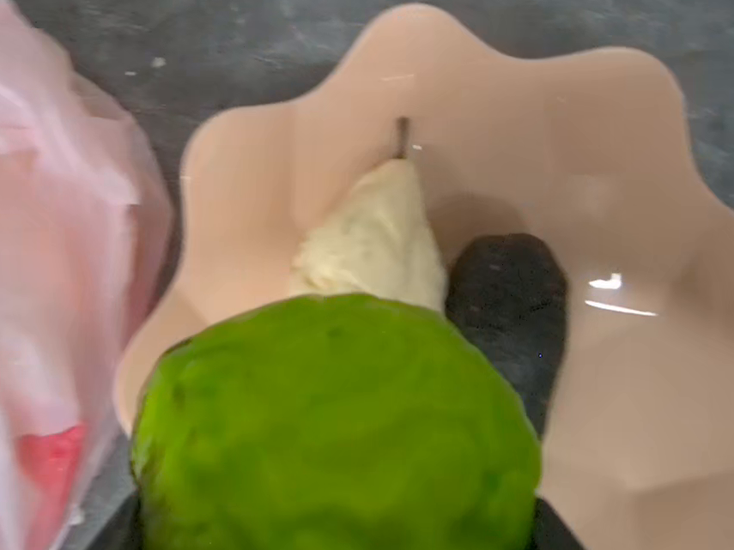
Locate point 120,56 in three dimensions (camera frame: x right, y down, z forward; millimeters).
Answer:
(-138, -115, 304)

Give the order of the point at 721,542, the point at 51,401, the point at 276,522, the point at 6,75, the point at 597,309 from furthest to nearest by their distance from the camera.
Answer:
the point at 597,309
the point at 721,542
the point at 51,401
the point at 6,75
the point at 276,522

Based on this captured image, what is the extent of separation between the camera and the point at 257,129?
23.7 cm

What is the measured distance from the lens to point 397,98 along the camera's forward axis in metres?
0.253

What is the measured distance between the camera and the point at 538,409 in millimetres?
230

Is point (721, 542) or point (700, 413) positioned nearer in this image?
point (721, 542)

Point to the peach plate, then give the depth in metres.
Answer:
(669,391), 0.250 metres

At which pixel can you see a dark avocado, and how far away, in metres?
(508, 301), 0.228 metres

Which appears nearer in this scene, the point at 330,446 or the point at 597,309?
the point at 330,446

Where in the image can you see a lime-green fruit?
[338,481]

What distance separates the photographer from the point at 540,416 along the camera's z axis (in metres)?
0.231

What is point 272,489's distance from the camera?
81 mm

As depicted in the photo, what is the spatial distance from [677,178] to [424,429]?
20.1 centimetres

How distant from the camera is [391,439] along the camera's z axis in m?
0.084

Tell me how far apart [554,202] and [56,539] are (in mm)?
239

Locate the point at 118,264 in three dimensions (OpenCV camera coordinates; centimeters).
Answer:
(-9.1, -0.4, 20.8)

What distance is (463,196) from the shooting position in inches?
10.83

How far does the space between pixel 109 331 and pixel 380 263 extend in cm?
10.2

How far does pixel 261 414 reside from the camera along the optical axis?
0.284 ft
